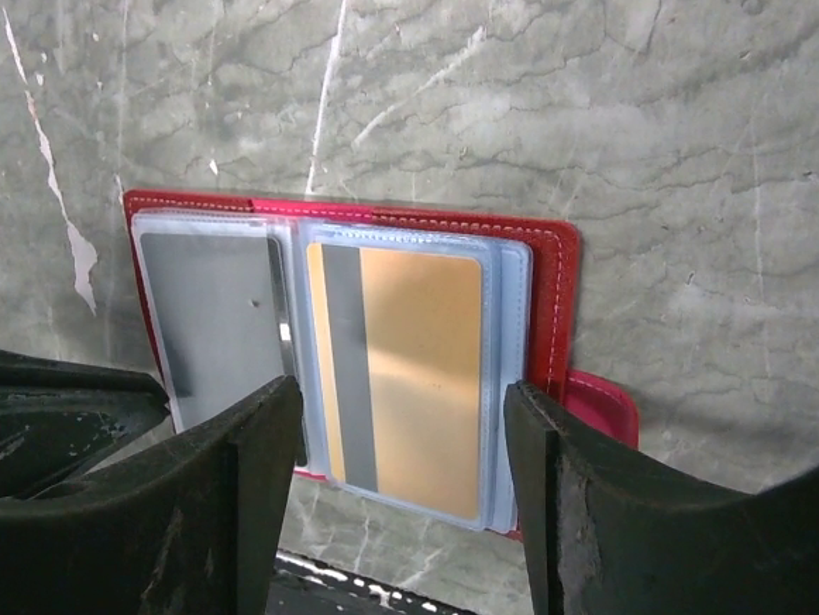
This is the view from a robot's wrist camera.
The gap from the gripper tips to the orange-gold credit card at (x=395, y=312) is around 2.2 cm.
